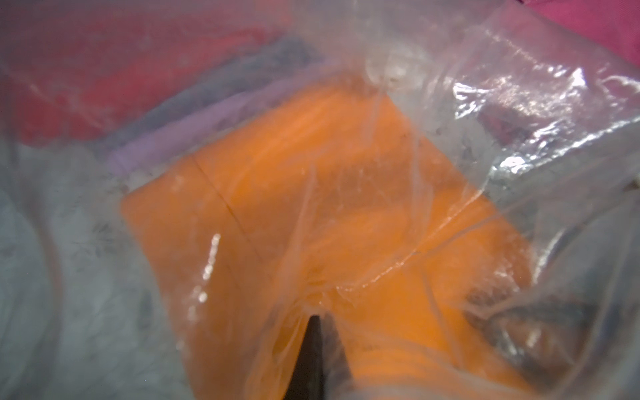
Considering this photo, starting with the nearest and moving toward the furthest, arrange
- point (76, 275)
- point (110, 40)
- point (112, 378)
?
point (112, 378) < point (76, 275) < point (110, 40)

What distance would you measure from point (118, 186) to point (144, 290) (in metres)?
0.104

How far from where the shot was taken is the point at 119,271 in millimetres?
201

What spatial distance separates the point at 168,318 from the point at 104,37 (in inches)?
13.08

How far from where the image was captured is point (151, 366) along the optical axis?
0.589 feet

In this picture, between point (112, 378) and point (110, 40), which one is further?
point (110, 40)

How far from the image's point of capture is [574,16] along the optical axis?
262 mm

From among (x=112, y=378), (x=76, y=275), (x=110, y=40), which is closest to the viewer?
(x=112, y=378)

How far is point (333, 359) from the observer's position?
0.069 m

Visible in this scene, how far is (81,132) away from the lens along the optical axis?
24.3 centimetres

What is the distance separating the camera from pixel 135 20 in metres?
0.288

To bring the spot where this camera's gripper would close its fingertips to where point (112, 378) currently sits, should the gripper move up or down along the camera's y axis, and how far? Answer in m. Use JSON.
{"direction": "down", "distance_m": 0.083}

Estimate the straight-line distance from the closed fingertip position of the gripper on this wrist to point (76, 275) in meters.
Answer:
0.242

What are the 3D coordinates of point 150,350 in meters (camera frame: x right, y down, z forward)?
(-0.138, 0.116, 0.183)

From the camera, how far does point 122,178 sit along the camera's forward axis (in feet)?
0.745

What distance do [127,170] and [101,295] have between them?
0.113 metres

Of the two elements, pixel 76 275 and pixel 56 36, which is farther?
pixel 56 36

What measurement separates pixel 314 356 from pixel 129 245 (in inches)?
8.74

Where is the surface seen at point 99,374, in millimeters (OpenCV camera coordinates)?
(-176, 131, 178)

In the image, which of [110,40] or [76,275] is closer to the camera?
[76,275]

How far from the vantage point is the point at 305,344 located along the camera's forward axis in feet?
0.251

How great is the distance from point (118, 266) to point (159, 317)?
0.061 meters

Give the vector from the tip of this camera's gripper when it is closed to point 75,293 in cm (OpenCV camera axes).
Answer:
(-21.4, 2.7, 10.0)

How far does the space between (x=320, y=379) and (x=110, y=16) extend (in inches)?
17.58

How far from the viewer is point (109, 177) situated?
228mm

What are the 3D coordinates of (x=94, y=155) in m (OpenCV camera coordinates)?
(-0.237, -0.043, 0.235)
